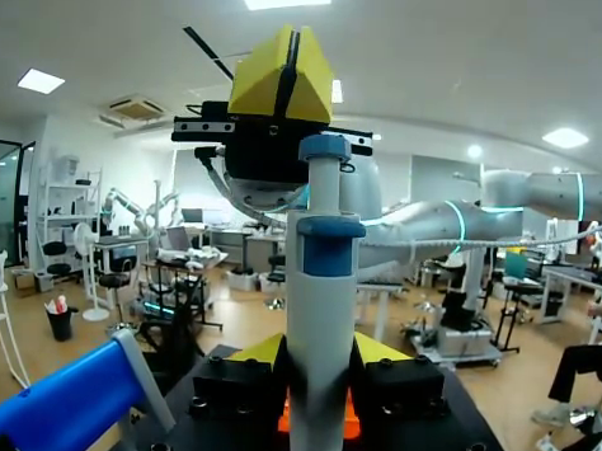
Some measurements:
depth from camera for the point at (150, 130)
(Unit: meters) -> Roughly 3.927 m.
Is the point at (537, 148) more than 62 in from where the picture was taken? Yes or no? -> Yes.
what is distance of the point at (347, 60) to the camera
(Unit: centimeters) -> Roughly 218.0 cm.
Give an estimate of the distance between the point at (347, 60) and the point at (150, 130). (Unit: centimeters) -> Roughly 349.1 cm.
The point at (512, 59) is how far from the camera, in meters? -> Roughly 1.418 m.
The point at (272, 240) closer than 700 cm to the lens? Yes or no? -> Yes.
